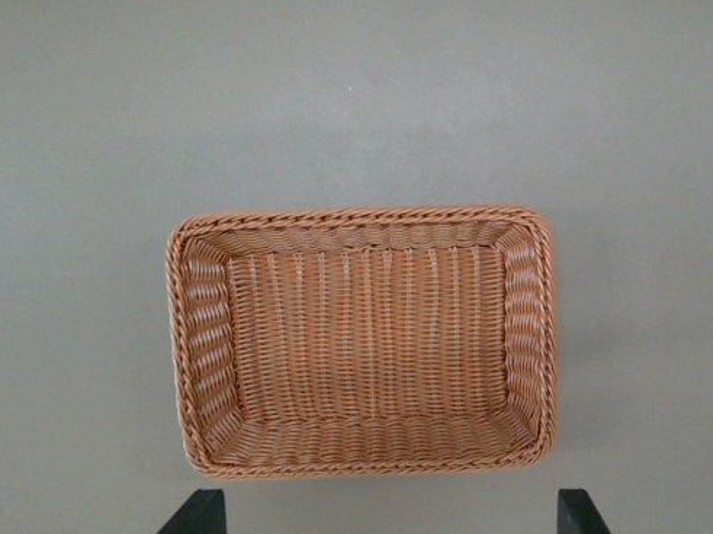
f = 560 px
**Does the brown basket @ column 360, row 215 lie on the left-hand or right-hand side of the gripper?**
left

**What's the approach-axis offset to the brown basket @ column 360, row 215 from the fingertips (cm)? Leave out the unit.**
34.3

